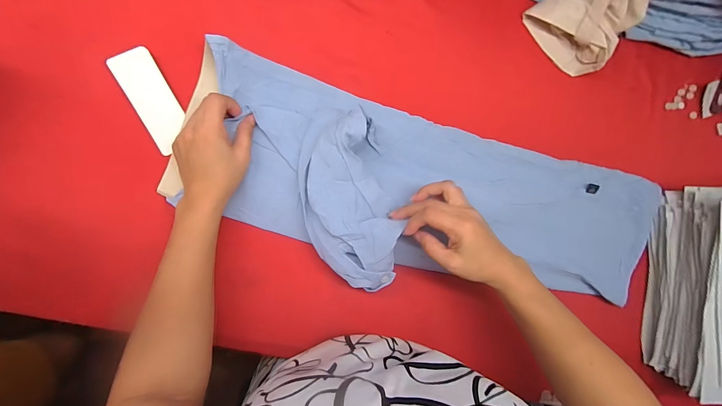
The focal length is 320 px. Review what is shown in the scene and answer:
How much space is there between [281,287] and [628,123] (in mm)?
588

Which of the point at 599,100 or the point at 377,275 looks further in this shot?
the point at 599,100

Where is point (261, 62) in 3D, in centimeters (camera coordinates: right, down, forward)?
(-12.0, -17.0, 38.3)

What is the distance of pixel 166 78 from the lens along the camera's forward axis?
0.386 m

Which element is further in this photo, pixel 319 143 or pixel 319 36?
pixel 319 36

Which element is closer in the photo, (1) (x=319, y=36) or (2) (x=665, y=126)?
(1) (x=319, y=36)

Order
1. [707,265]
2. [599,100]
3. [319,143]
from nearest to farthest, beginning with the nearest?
[319,143] → [707,265] → [599,100]

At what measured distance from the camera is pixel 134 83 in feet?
1.229

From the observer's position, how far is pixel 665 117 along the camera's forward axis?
1.653 feet

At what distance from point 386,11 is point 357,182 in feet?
0.805

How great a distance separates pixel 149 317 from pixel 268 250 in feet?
0.463

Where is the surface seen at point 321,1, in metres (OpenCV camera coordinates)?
(-0.053, -0.269, 0.425)

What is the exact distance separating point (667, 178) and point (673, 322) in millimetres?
232

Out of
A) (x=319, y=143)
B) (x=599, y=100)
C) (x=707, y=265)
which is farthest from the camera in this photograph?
(x=599, y=100)

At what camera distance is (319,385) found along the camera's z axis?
10.00 inches

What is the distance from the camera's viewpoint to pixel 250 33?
420 mm

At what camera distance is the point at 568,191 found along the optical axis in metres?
0.461

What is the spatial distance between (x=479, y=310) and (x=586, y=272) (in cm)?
16.7

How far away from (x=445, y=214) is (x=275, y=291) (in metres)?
0.240

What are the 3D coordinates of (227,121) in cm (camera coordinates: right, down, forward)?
(-15.6, -9.5, 37.1)

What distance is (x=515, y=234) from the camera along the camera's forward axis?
45.0 centimetres

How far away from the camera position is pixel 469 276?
0.336 meters

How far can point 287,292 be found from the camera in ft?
1.379
